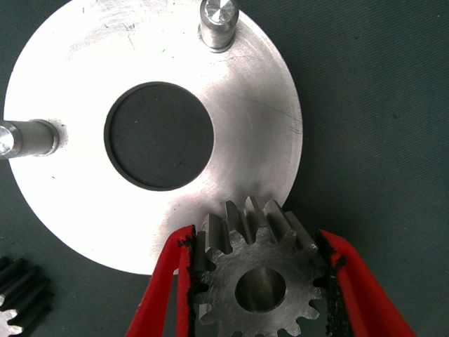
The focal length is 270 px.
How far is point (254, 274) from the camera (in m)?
0.086
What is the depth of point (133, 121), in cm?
12.6
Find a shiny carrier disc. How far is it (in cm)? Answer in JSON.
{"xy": [91, 63], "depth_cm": 11.5}
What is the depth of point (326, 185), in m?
0.141
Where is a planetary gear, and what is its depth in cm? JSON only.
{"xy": [260, 281], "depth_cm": 8.5}
